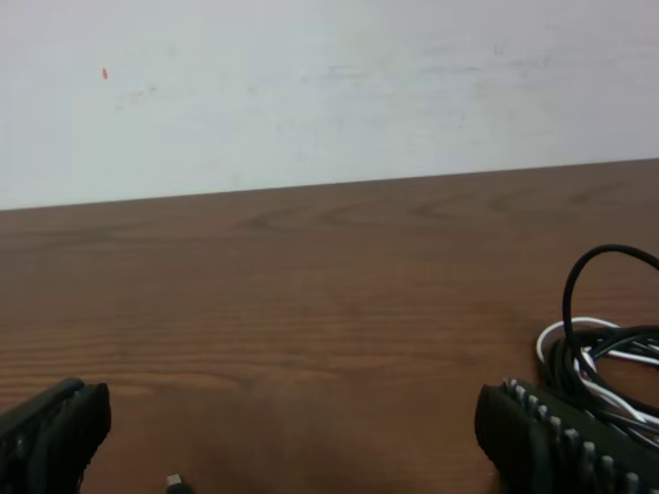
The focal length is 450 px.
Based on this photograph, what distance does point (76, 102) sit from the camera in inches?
20.23

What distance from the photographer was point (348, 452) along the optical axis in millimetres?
268

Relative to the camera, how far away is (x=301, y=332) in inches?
14.12

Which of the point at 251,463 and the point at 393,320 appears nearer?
the point at 251,463

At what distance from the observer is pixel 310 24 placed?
506 millimetres

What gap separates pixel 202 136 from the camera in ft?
1.820

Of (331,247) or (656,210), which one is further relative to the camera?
(656,210)

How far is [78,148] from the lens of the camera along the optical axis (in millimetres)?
542

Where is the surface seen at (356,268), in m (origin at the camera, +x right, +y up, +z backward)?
(0.025, -0.021, -0.437)

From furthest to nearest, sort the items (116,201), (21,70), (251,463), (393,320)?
(116,201) → (21,70) → (393,320) → (251,463)

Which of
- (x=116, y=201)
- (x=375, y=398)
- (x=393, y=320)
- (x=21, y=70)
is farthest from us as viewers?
(x=116, y=201)

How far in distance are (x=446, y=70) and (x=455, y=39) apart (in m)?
0.036

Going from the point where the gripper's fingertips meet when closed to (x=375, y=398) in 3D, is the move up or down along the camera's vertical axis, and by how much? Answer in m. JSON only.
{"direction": "down", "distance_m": 0.068}

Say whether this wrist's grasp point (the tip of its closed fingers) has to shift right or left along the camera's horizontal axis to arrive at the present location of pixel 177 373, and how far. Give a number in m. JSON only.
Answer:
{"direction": "left", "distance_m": 0.104}

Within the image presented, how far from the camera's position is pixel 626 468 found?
65 mm

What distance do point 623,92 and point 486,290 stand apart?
389 millimetres

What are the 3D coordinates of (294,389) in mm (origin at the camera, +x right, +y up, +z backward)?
(-25, -99, -310)

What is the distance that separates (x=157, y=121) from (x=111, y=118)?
5.5 centimetres

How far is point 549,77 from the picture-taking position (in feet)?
1.888

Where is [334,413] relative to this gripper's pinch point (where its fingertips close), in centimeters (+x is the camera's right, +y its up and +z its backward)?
(1.1, -7.5, -19.7)

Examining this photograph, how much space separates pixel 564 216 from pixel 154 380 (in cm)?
45.7

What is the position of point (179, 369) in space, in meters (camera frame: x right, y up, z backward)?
(-0.113, -0.092, -0.326)

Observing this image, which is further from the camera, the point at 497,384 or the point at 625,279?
the point at 625,279

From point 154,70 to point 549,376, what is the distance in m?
0.501

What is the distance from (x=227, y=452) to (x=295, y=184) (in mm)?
397

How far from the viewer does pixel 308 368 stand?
32.6cm

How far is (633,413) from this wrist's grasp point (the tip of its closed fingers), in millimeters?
250
